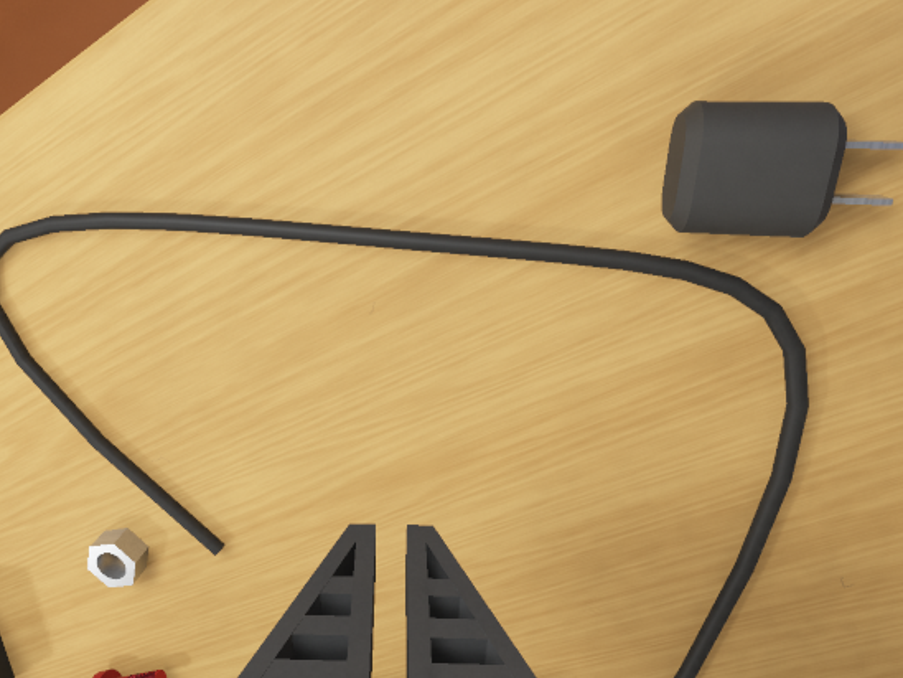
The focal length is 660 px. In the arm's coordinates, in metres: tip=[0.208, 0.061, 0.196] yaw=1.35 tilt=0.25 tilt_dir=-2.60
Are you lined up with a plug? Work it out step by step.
Plug: pixel (758, 167)
Going straight down, the gripper lands at: (449, 341)
Offset right in the picture ≈ 0.070 m
Offset up in the picture ≈ 0.058 m
Picture right, in the arm's axes = (cos(yaw), sin(yaw)) = (cos(1.35), sin(1.35)) = (0.219, 0.976)
Picture up, in the arm's axes = (-sin(yaw), cos(yaw)) = (-0.976, 0.219)
Move = offset right × picture right + offset up × picture up = 0.070 × (0.219, 0.976) + 0.058 × (-0.976, 0.219) = (-0.041, 0.081) m
Goal = tip + move = (0.208, 0.061) + (-0.041, 0.081) = (0.167, 0.142) m
Length of the move = √((-0.041)² + 0.081²) = 0.091 m
Lined up (within 0.02 m)? 0.091 ≥ 0.02, so no
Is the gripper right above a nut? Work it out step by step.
Nut: pixel (112, 565)
Going straight down, the gripper lands at: (449, 341)
Offset right in the picture ≈ -0.129 m
Offset up in the picture ≈ -0.105 m
Picture right, in the arm's axes = (cos(yaw), sin(yaw)) = (cos(1.35), sin(1.35)) = (0.219, 0.976)
Picture up, in the arm's axes = (-sin(yaw), cos(yaw)) = (-0.976, 0.219)
Move = offset right × picture right + offset up × picture up = -0.129 × (0.219, 0.976) + (-0.105) × (-0.976, 0.219) = (0.074, -0.149) m
Goal = tip + move = (0.208, 0.061) + (0.074, -0.149) = (0.282, -0.088) m
Length of the move = √(0.074² + (-0.149)²) = 0.166 m
Lined up (within 0.02 m)? 0.166 ≥ 0.02, so no
